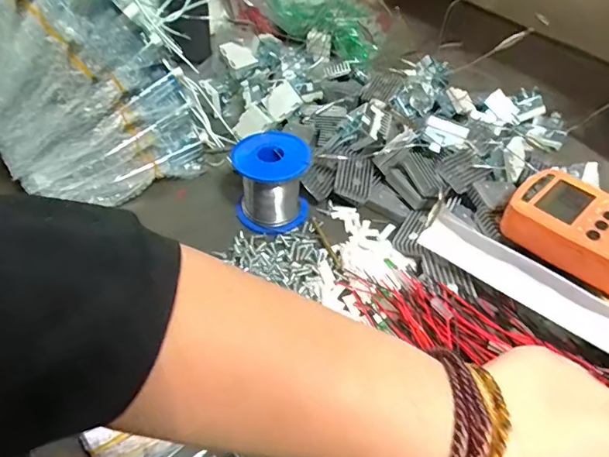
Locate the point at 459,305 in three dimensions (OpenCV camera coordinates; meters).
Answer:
(0.114, 0.057, 0.351)

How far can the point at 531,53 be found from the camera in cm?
68.6

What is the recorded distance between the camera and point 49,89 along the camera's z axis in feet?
1.195

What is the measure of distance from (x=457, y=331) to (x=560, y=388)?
4.72 inches

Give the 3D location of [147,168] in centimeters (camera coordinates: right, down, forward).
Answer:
(-14.3, -5.5, 43.1)

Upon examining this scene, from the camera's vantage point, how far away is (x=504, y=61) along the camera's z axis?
69.3 cm

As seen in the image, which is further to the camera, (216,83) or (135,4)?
(216,83)

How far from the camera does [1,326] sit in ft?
0.568

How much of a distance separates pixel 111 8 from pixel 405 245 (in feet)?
0.975

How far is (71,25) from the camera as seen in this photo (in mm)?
346

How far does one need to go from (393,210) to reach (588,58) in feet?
1.542

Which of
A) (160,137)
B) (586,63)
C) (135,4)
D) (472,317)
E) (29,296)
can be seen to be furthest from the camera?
(586,63)

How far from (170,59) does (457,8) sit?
0.404 metres

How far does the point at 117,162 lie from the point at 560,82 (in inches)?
25.13

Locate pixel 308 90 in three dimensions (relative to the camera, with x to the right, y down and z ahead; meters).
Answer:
(0.005, -0.154, 0.529)

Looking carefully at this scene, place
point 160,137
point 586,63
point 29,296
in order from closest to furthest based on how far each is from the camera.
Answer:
1. point 29,296
2. point 160,137
3. point 586,63

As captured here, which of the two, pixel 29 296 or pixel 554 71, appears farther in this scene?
pixel 554 71

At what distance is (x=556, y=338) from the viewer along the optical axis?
0.350 metres

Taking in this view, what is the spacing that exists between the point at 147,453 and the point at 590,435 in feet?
0.716

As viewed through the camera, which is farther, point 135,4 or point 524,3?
point 524,3

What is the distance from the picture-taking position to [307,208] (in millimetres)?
438

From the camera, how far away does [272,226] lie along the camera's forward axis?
0.417 metres

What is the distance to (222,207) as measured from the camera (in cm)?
46.1
